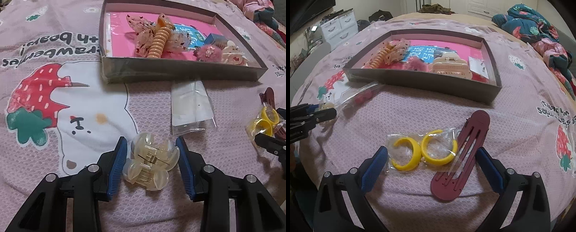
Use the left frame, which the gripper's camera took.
> Is the spot at pixel <89, 155> nearer the camera than the brown box at <181, 78> is? (Y/N)
Y
> What's the distance to the spot at pixel <171, 65> from the camera position?
0.154 m
> Is the spot at pixel <250, 35> nearer than 0.15 m to the camera or not? (Y/N)
N
> Pick the farther one: the spot at pixel <43, 167> or the spot at pixel <136, 40>.
the spot at pixel <136, 40>
> distance from the brown box at <181, 78> to the spot at pixel <89, 155>?
0.138 m
> Is the spot at pixel <59, 75> out past 0.3 m from the camera? (Y/N)
N
> How far is the spot at pixel <234, 117> away from the spot at pixel <43, 167>?
0.219 m
